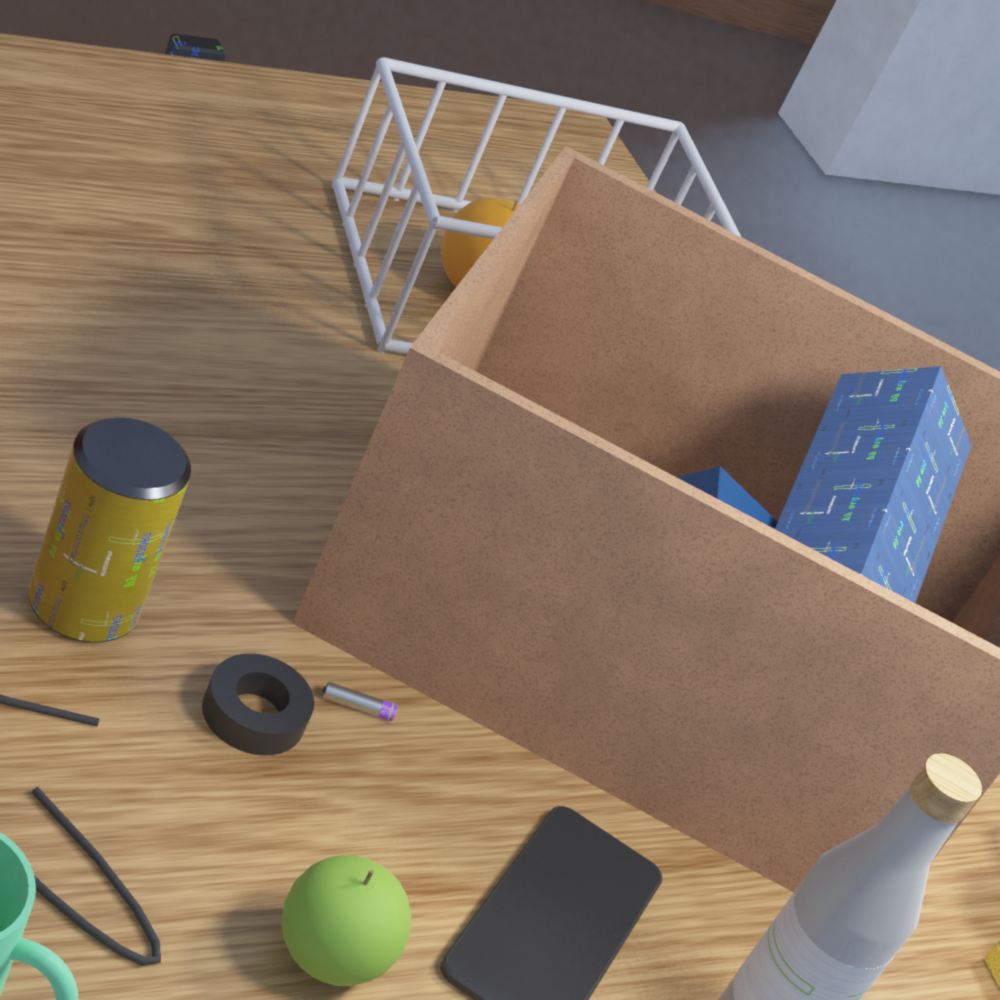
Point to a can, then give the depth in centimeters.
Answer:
(108,529), 112.8 centimeters

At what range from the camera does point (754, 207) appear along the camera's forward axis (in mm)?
3946

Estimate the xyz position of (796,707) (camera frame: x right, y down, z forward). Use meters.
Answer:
(0.169, 0.118, 1.174)

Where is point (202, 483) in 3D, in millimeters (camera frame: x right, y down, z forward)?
(-192, -11, 1329)

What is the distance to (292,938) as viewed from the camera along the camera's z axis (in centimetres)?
104.6

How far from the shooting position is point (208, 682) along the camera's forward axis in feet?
3.935

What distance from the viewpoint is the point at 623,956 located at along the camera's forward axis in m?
1.158

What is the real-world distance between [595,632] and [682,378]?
29.2cm

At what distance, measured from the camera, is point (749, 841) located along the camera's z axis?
123.6 cm

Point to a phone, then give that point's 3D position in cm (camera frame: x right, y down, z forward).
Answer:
(554, 915), at (3.0, 23.2, 115.1)

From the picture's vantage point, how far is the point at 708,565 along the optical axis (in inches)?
45.01

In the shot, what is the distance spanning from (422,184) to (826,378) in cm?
31.9

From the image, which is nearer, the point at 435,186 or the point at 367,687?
the point at 367,687

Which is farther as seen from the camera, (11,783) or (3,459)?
(3,459)

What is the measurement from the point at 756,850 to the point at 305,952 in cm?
32.1

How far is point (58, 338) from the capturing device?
1386 mm

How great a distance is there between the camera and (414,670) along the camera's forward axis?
49.23 inches

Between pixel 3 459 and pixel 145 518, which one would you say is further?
pixel 3 459

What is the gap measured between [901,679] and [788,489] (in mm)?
321
